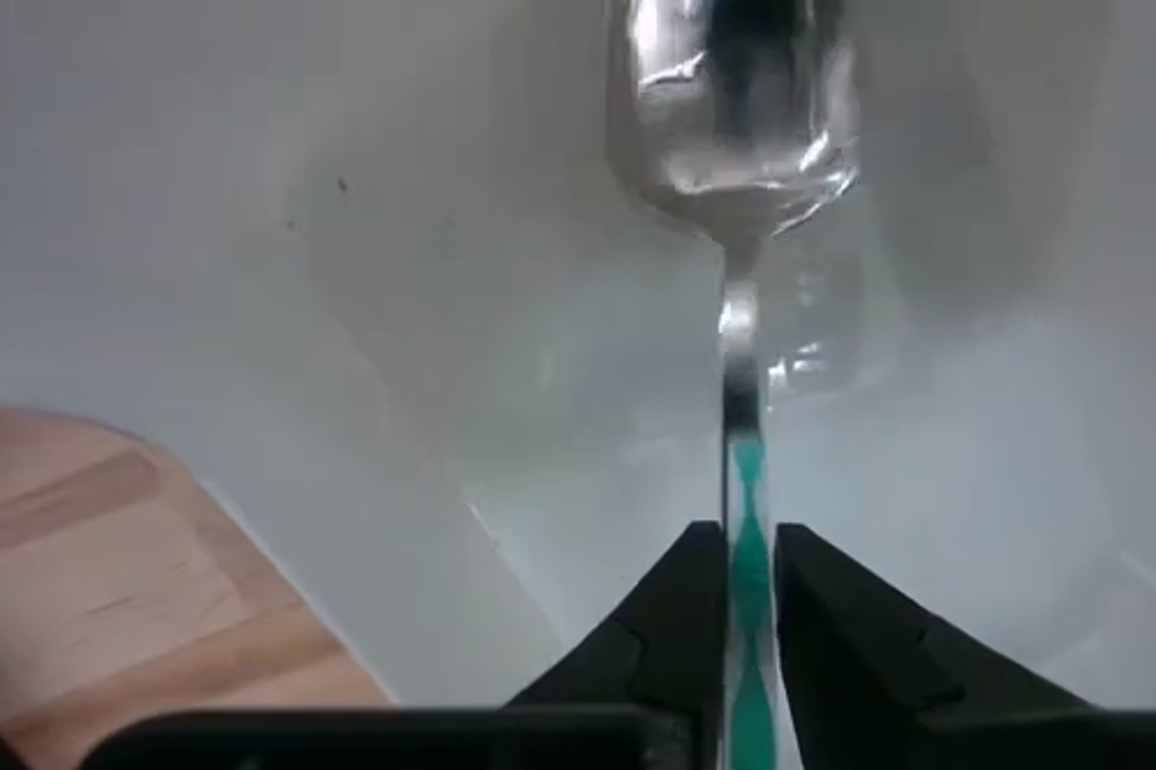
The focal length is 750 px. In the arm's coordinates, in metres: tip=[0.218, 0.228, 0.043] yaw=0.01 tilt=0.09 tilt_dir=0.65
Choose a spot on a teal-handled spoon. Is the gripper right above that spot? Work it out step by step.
Teal-handled spoon: pixel (736, 139)
Spot straight below the gripper: (716, 452)
Gap right in the image ~ 0.002 m
Gap up in the image ~ 0.059 m
Image right, in the arm's axes = (cos(yaw), sin(yaw)) = (cos(0.01), sin(0.01)) = (1.000, 0.010)
Image up, in the arm's axes = (-sin(yaw), cos(yaw)) = (-0.010, 1.000)
Move = gap right * image right + gap up * image up = 0.002 * (1.000, 0.010) + 0.059 * (-0.010, 1.000) = (0.001, 0.059) m
Target = tip + move = (0.218, 0.228) + (0.001, 0.059) = (0.219, 0.287) m
Distance to move = sqrt(0.001**2 + 0.059**2) = 0.059 m
Lined up (within 0.02 m)? 0.059 >= 0.02, so no
